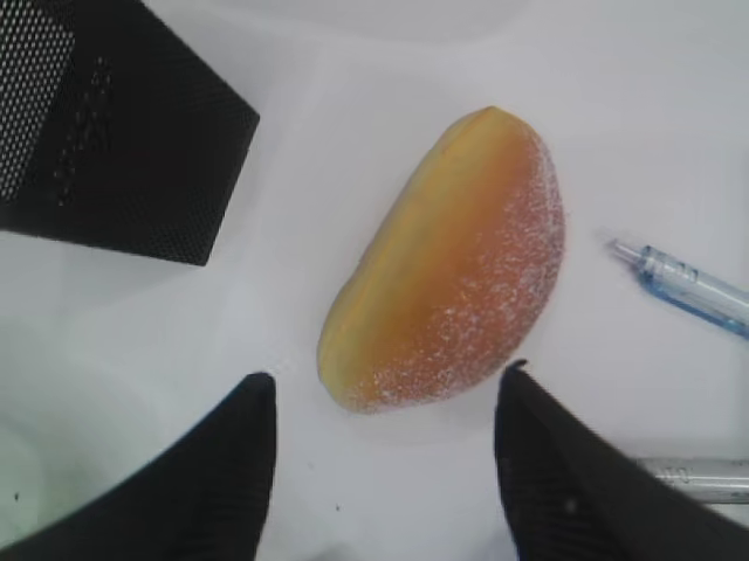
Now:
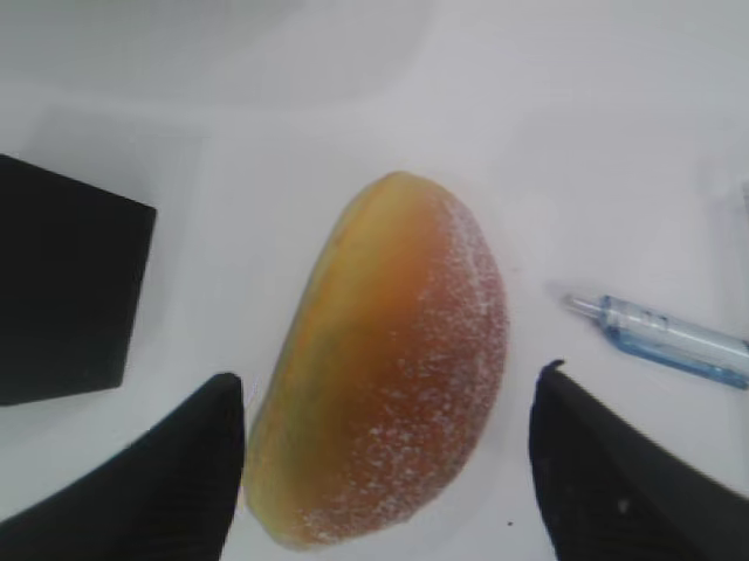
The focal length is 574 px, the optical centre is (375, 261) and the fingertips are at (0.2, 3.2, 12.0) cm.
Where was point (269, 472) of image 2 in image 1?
[347, 337]
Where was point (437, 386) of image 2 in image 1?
[508, 282]
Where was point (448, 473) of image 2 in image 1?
[500, 356]
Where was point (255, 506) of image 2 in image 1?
[327, 369]
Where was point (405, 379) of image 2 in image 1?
[480, 273]
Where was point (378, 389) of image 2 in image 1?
[457, 279]
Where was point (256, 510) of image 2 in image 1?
[326, 373]
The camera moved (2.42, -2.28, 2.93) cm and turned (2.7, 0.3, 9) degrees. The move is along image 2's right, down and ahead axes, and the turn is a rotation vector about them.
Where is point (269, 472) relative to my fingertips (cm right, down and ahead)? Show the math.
Same point in image 1: (347, 337)
Lens distortion: small
Corrected for the turn = (347, 337) rotated by (-2.7, -0.3, -9) degrees = (358, 368)
Shift in y = 368 - 472 = -104 px
Pixels from centre = 368 - 261 = 107 px
Depth = (focal length * move down - pixels from centre * move ahead) / shift = (574 * (-2.28) - 107 * 2.93) / (-104) = (-1308.72 - 313.51) / (-104) = -1622.23 / (-104) = 15.6 cm
Right of the camera = (x - centre x) * depth / focal length = (269 - 375) * 15.6 / 574 = -2.9 cm
Down from the camera = (y - centre y) * depth / focal length = (472 - 261) * 15.6 / 574 = 5.7 cm
From the fingertips = (right, down, depth) - fingertips = (-2.9, 5.7, 15.6) - (0.2, 3.2, 12.0) = (-3.1, 2.5, 3.6) cm
Between the fingers? no
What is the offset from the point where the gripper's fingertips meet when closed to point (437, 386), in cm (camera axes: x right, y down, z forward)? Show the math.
Same point in image 1: (508, 282)
Lens distortion: small
Corrected for the turn = (508, 282) rotated by (-2.7, -0.3, -9) degrees = (509, 288)
Shift in y = 288 - 386 = -98 px
Pixels from centre = 288 - 261 = 27 px
Depth = (focal length * move down - pixels from centre * move ahead) / shift = (574 * (-2.28) - 27 * 2.93) / (-98) = (-1308.72 - 79.11) / (-98) = -1387.83 / (-98) = 14.2 cm
Right of the camera = (x - centre x) * depth / focal length = (437 - 375) * 14.2 / 574 = 1.5 cm
Down from the camera = (y - centre y) * depth / focal length = (386 - 261) * 14.2 / 574 = 3.1 cm
From the fingertips = (right, down, depth) - fingertips = (1.5, 3.1, 14.2) - (0.2, 3.2, 12.0) = (1.3, -0.1, 2.2) cm
Between the fingers? no
